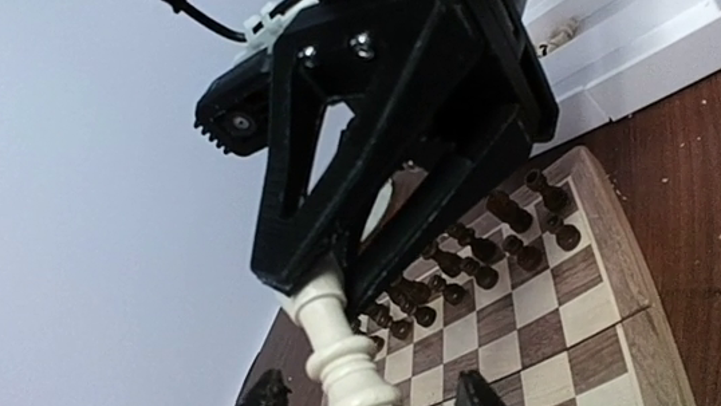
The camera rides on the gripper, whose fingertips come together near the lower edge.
### Is the white tray at <669, 23> positioned less than 7 inches from the arm's fingertips?
No

